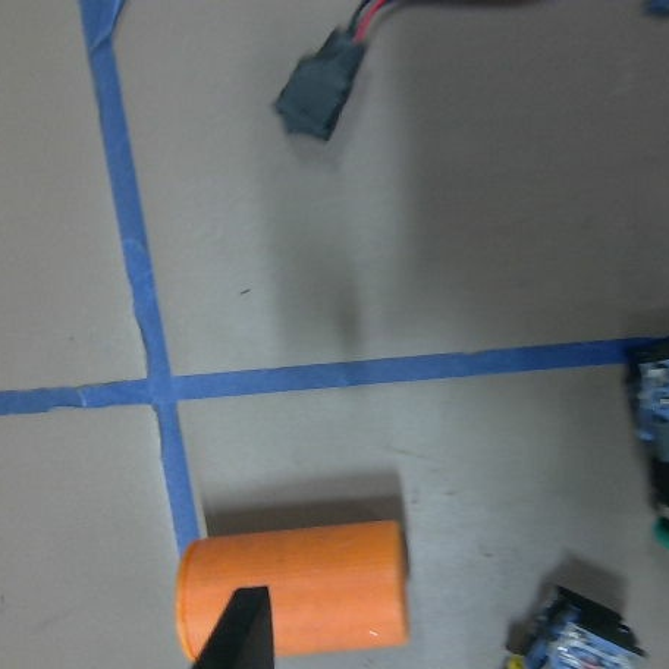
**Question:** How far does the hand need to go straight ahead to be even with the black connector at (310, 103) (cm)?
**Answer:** Approximately 9.0 cm

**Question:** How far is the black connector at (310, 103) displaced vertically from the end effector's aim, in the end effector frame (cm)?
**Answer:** Up by 13.5 cm

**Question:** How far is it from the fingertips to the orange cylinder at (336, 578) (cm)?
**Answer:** Approximately 9.8 cm

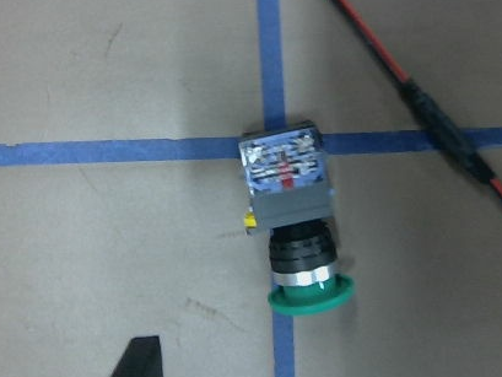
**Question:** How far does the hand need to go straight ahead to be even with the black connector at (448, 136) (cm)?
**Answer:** Approximately 10.3 cm

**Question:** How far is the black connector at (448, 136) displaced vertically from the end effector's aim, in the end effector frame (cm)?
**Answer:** Up by 4.9 cm

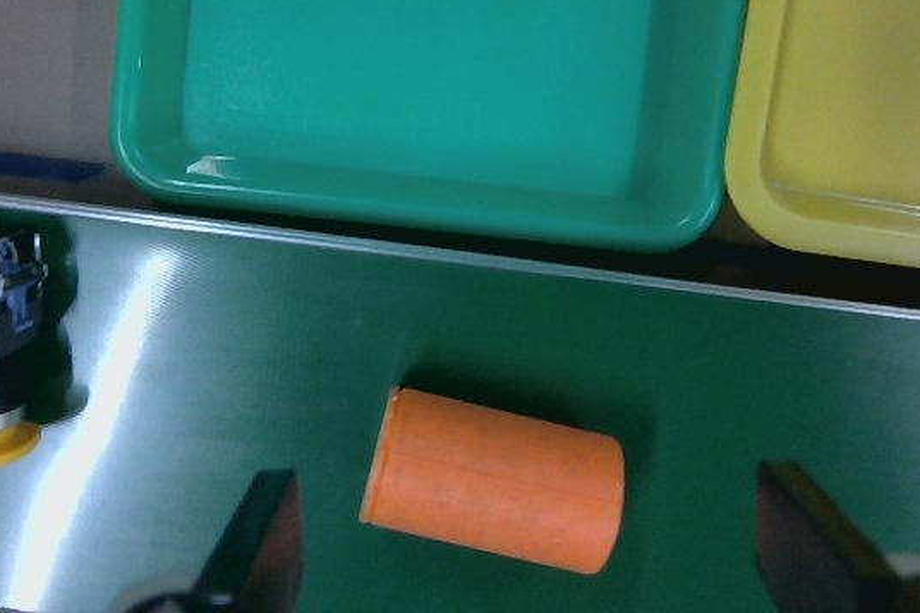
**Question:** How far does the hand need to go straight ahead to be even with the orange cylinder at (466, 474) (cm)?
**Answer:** Approximately 9.8 cm

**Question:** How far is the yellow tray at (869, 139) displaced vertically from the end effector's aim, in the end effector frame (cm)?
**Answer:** Up by 6.3 cm

